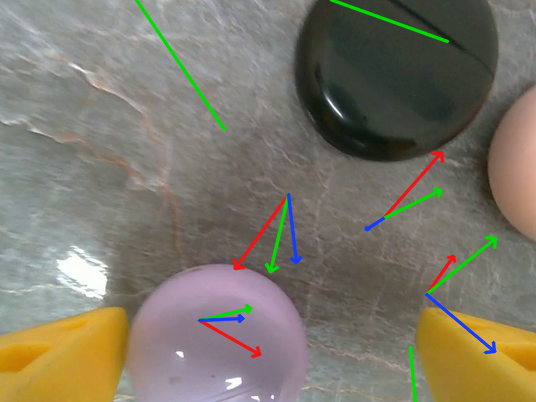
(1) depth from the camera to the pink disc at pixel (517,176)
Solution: I'd estimate 8.4 centimeters.
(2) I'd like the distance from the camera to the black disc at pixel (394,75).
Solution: The depth is 7.4 centimeters.
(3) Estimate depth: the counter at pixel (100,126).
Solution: Around 9.5 centimeters.
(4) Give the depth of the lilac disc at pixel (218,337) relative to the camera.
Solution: Roughly 8.4 centimeters from the viewpoint.
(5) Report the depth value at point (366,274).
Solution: That's 10.2 centimeters.
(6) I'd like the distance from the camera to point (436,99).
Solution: 7.5 centimeters from the camera.
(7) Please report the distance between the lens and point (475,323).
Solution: It's 7.9 centimeters away.
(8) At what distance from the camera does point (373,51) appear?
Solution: Looks like 7.4 centimeters.
